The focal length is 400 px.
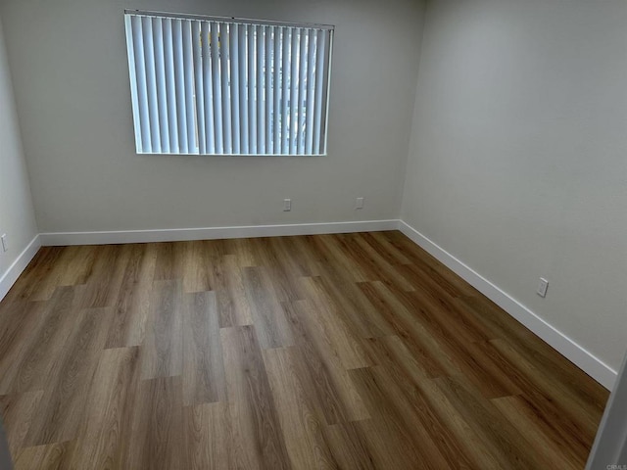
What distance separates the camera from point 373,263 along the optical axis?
144 inches

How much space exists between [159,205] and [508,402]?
128 inches

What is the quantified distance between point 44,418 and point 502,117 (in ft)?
10.8

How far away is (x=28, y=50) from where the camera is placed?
314 cm

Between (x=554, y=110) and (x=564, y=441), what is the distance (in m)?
1.86

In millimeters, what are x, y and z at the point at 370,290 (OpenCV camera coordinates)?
(454, 438, 3166)

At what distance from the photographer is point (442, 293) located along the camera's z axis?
3172 millimetres

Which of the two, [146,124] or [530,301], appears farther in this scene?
[146,124]

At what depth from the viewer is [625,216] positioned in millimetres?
2076

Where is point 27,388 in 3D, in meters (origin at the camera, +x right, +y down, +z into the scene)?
(-1.43, 0.77, 2.00)

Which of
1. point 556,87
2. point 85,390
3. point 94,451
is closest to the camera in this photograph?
point 94,451

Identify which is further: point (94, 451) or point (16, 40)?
point (16, 40)

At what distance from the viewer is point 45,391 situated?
6.54 ft

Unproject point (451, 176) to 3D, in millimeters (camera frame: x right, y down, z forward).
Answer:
(1228, -520, 3564)

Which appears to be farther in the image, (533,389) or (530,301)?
(530,301)

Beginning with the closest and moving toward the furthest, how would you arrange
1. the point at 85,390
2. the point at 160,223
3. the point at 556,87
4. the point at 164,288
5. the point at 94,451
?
the point at 94,451, the point at 85,390, the point at 556,87, the point at 164,288, the point at 160,223

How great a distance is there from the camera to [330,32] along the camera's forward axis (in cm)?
372

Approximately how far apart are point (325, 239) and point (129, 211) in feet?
6.33

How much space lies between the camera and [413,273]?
3490 millimetres

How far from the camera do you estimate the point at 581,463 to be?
1729 millimetres

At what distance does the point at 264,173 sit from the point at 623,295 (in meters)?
2.98

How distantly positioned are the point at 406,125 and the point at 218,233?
224 cm

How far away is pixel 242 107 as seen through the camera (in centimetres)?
371
